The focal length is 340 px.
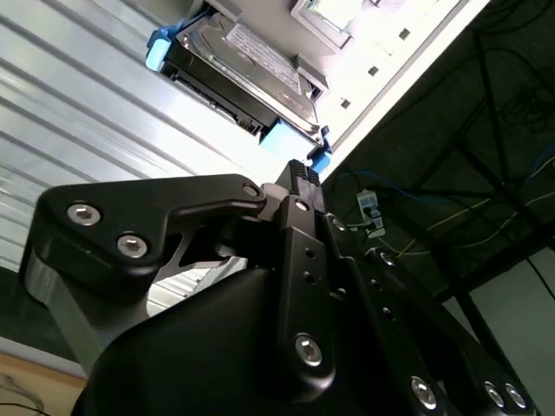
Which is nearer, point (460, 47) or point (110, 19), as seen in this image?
point (110, 19)

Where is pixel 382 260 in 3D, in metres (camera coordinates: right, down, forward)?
(0.037, 0.019, 0.119)

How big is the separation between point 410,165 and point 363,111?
1.04 m

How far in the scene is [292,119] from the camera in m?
0.20

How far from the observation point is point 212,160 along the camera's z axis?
1.263ft

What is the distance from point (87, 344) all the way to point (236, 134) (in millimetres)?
318

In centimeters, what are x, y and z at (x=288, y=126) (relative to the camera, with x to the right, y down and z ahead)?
(0.7, -4.5, 19.4)

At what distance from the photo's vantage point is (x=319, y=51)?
1.015ft

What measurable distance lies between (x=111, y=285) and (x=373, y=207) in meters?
1.40

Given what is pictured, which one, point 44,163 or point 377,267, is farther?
point 44,163

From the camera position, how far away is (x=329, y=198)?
1401 mm

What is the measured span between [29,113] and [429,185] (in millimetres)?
1322

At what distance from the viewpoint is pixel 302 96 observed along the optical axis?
234 mm

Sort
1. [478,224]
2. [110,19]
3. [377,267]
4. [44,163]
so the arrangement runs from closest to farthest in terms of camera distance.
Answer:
[377,267]
[110,19]
[44,163]
[478,224]

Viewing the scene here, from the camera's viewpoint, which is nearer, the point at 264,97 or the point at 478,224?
the point at 264,97

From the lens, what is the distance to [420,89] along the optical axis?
1.15 meters

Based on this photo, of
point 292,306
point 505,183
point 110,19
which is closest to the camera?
point 292,306

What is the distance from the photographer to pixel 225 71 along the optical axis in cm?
18.2

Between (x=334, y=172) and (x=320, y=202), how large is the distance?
1.22 m

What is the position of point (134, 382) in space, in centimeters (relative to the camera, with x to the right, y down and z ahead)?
(-2.2, 2.7, 5.3)

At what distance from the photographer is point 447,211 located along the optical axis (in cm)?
142.6

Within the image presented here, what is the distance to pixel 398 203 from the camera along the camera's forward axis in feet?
4.61

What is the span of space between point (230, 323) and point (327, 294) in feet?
0.08
